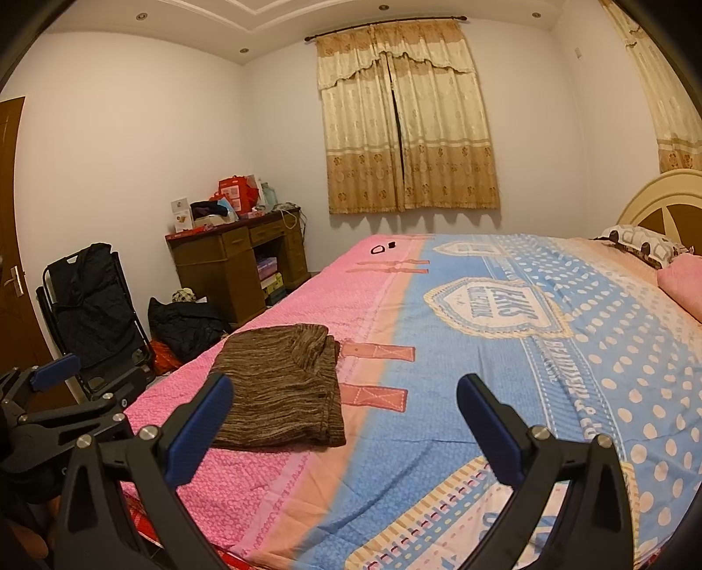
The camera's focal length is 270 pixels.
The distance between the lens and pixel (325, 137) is 209 cm.
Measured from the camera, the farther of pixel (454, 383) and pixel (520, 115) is pixel (520, 115).
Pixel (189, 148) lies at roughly 169 cm from the camera.
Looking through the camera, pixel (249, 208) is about 218 cm away.
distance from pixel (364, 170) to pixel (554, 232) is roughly 174 cm
